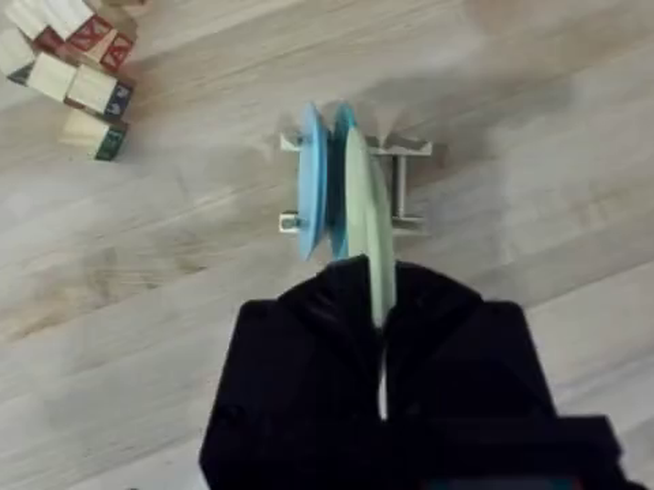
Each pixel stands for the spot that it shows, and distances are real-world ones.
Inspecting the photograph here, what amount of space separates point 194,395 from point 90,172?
0.21 metres

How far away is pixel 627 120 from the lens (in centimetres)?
41.6

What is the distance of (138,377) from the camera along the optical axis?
45.1 centimetres

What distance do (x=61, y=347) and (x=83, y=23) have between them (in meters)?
0.26

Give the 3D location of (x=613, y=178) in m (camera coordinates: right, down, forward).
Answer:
(0.255, -0.059, 0.420)

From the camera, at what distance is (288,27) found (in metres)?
0.42

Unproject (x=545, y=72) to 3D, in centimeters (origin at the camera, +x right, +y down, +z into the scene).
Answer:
(19.1, -15.1, 41.6)

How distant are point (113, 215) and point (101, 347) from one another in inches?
4.50

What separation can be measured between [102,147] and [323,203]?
20.0cm

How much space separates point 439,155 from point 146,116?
25.0cm

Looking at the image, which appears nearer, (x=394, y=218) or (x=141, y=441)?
(x=394, y=218)

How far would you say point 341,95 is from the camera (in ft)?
1.40

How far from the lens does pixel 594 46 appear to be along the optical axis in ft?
1.35

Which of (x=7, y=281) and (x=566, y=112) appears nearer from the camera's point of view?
(x=566, y=112)

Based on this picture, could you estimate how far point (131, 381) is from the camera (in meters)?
0.45

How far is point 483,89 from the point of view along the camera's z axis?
1.377ft

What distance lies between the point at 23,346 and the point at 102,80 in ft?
0.77

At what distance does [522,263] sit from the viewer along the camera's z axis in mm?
430

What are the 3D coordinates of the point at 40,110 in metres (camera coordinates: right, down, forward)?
(-0.236, -0.112, 0.438)

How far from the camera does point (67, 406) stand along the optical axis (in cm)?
45.6
